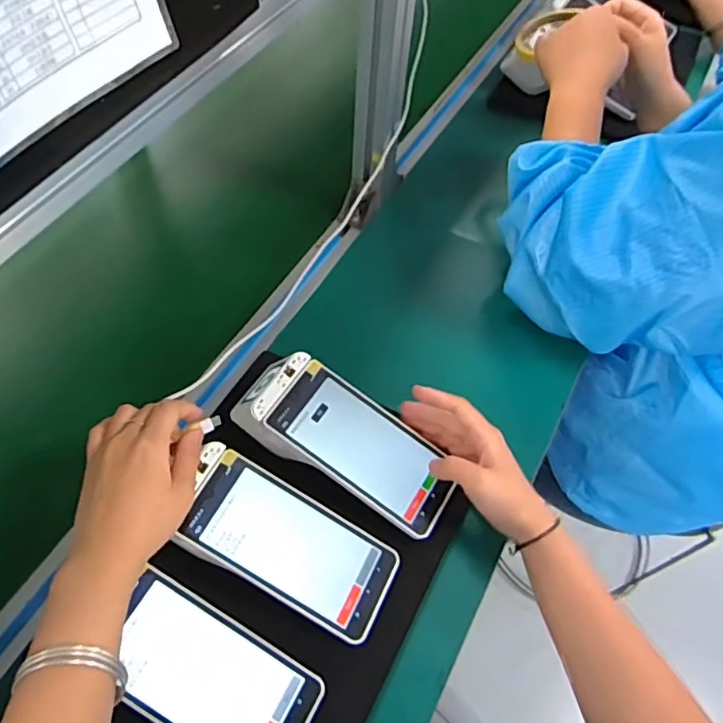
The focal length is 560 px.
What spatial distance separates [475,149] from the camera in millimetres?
817

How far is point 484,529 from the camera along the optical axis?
0.492 m

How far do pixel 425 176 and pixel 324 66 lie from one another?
22.6cm

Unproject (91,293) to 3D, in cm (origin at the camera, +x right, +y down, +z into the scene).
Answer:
(-34.0, -8.5, 68.4)

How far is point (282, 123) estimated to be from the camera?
85.5 centimetres

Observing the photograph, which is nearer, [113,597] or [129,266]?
[113,597]

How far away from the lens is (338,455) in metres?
0.479

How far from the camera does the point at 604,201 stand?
52.3cm

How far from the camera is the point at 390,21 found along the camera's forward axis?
1.805ft

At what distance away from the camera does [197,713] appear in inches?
15.89

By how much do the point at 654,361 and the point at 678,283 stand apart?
137 millimetres

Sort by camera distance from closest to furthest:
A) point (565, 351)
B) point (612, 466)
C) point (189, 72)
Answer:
point (189, 72)
point (565, 351)
point (612, 466)

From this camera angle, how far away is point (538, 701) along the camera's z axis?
68.0cm

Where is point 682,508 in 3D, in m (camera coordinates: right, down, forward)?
(0.356, 0.166, 0.639)

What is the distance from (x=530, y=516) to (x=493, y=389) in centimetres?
18.4

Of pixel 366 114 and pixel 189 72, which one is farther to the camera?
pixel 366 114

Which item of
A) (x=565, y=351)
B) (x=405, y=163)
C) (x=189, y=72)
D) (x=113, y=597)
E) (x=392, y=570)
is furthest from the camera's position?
(x=405, y=163)

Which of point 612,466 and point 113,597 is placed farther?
point 612,466

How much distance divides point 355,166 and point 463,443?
0.378 metres

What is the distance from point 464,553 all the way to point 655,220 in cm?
31.9

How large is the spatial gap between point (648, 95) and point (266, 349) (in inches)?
21.92

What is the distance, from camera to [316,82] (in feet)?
2.746

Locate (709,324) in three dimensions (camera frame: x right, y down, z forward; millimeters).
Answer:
(312, -31, 531)
